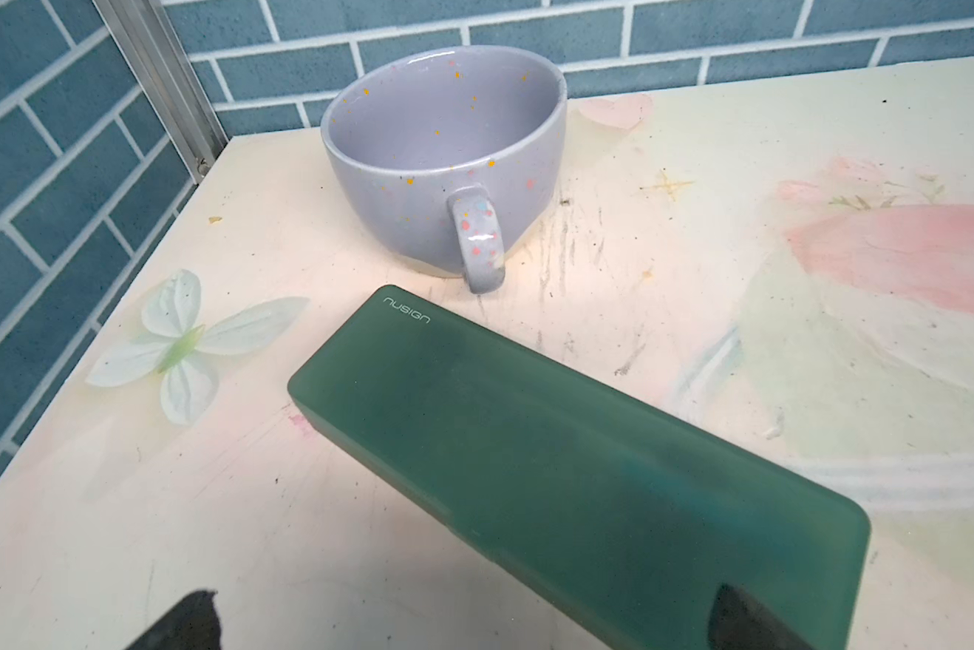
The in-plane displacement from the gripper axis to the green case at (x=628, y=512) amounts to 5 cm right and 5 cm down.
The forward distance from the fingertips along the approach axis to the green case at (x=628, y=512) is 6 cm.
